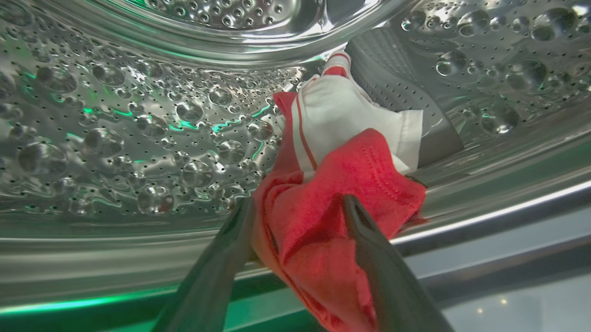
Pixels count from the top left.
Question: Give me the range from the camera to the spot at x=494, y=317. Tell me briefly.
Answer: 32 cm or so.

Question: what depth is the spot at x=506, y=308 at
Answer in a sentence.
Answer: It's roughly 32 cm from the lens.

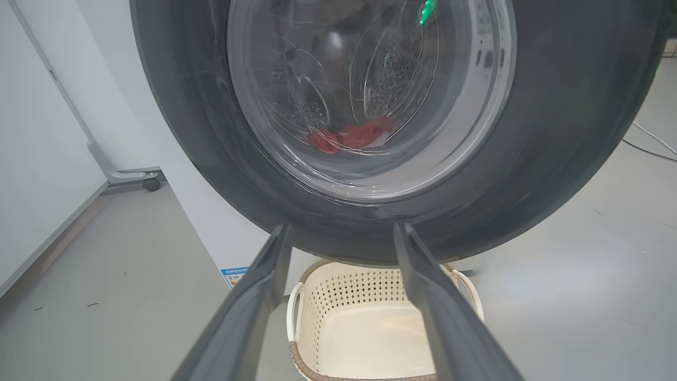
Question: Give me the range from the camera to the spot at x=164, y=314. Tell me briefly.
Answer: 48 cm or so.

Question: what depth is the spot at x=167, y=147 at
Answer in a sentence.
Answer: It's roughly 31 cm from the lens.

